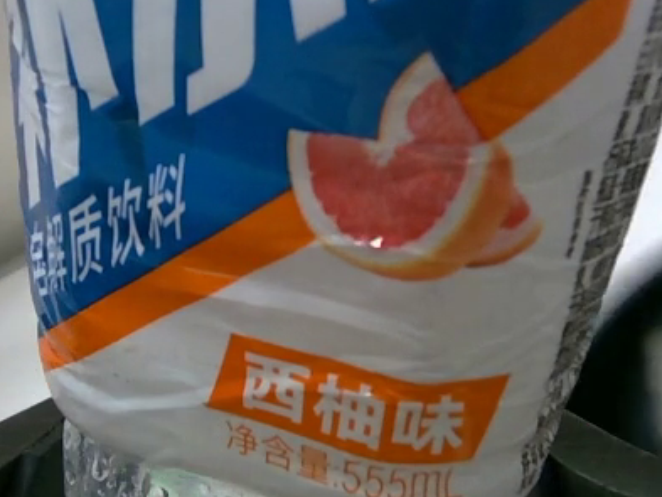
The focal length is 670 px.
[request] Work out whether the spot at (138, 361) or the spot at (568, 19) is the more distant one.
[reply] spot at (138, 361)
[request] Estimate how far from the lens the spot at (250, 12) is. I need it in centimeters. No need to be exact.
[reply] 6
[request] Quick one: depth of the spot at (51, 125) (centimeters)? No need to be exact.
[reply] 7
